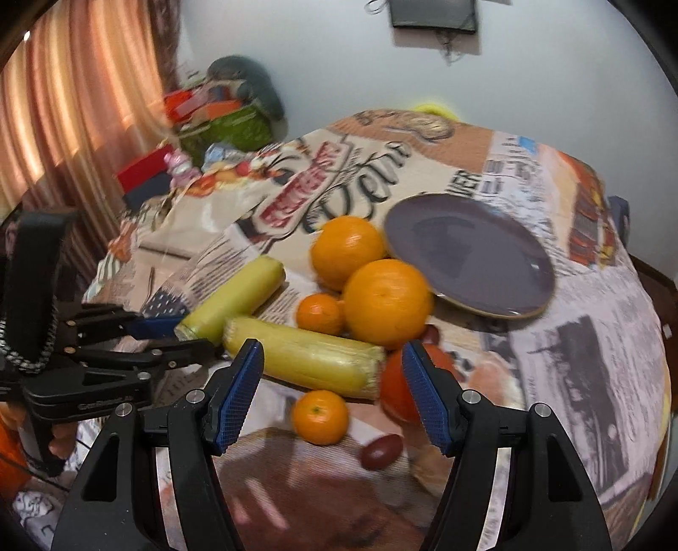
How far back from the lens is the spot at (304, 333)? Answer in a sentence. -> The distance between the camera and the spot at (304, 333) comes out to 16.7 centimeters.
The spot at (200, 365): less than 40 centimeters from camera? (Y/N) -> Y
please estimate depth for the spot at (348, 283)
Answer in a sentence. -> The depth at the spot at (348, 283) is 18.9 centimeters.
